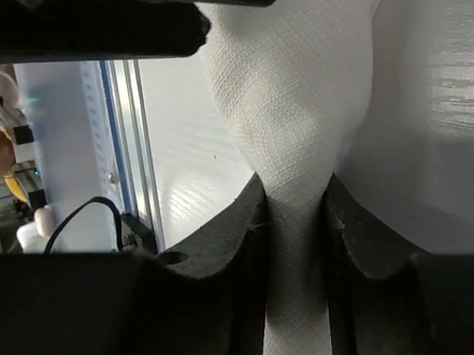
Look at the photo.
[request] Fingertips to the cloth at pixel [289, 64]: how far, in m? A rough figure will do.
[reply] I estimate 0.05 meters.
